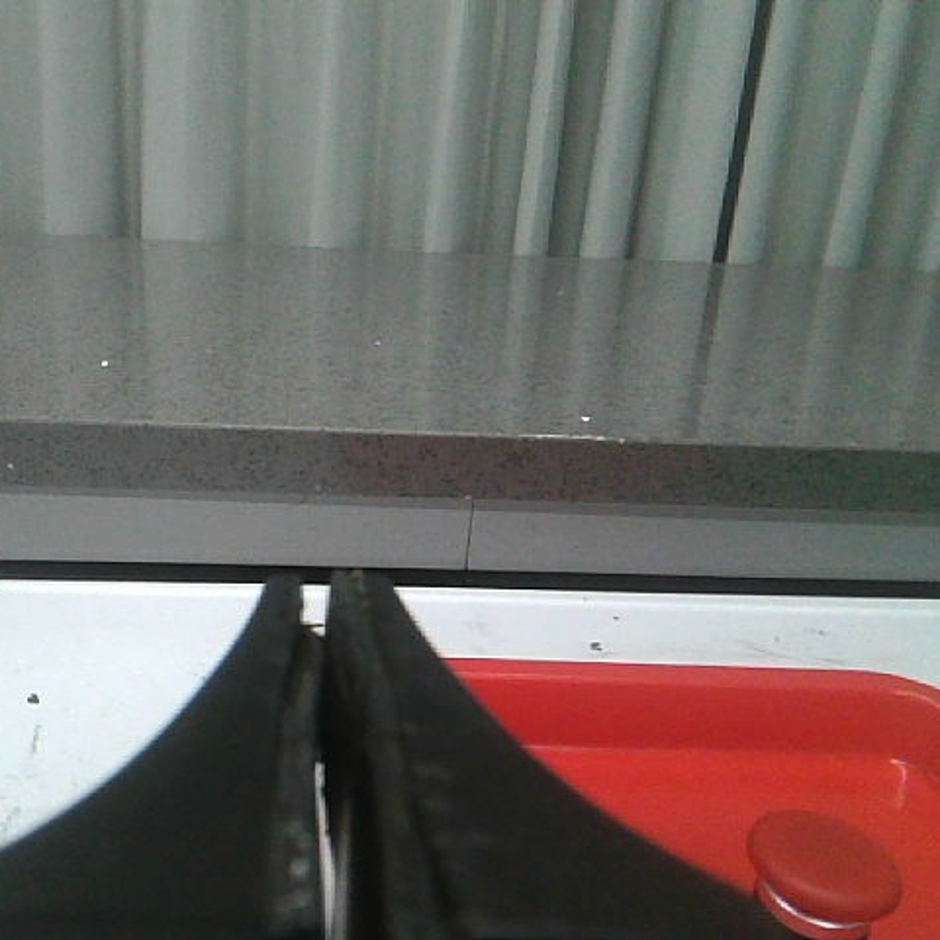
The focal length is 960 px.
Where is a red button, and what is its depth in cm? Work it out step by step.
Position in the image: (825, 870)
Edge pixels: (756, 875), (899, 875)
Apparent span = 899 - 756 = 143 px
Actual span ≈ 3.6 cm
Depth = focal length × actual span / apparent span = 960 × 3.6 / 143 = 24.2 cm
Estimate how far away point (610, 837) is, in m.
0.067
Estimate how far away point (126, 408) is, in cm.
53.7
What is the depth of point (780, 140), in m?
1.014
